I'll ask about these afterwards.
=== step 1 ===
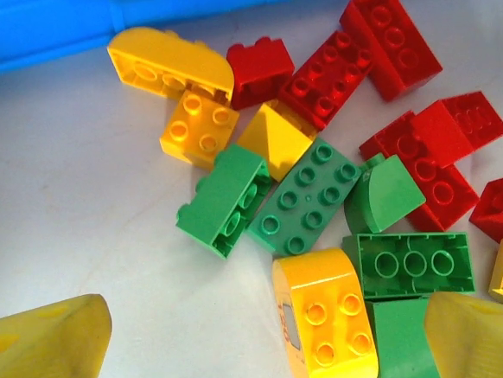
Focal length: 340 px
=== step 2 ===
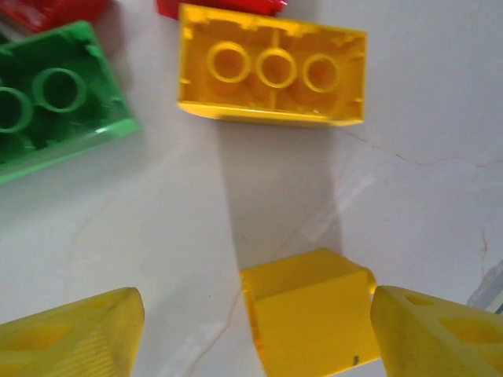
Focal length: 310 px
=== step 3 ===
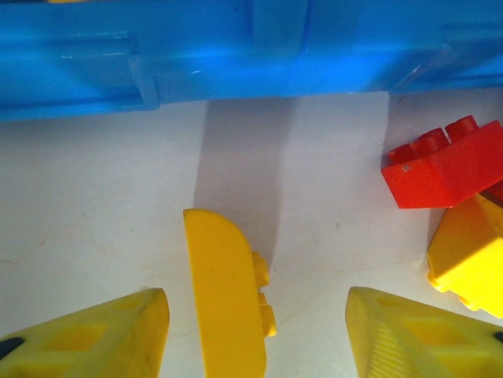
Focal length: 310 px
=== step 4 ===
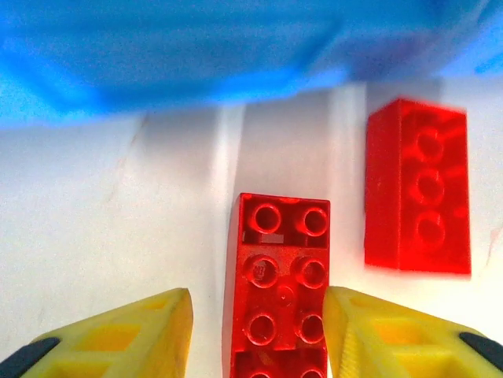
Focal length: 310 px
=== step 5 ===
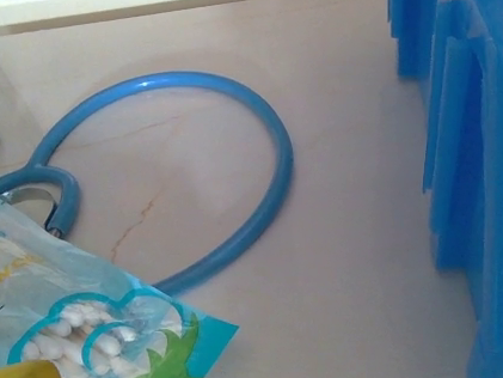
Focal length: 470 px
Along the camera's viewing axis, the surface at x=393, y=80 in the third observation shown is 10.1 cm out.
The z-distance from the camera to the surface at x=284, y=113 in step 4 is 12.6 cm.
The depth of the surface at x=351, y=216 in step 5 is 21.1 cm.
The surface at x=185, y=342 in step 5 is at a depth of 16.4 cm.
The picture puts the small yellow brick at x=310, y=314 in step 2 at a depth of 9.5 cm.
